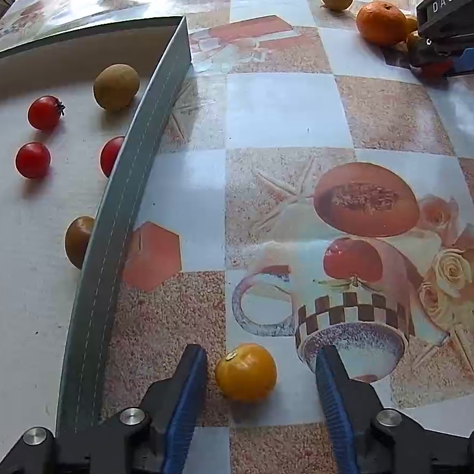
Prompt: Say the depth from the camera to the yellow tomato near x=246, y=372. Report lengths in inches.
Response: 4.3 in

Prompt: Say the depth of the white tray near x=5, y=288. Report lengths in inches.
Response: 5.0 in

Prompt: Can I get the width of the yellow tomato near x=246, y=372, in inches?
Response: 0.9 in

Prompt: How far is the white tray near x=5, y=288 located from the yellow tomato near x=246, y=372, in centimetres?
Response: 12.5 cm

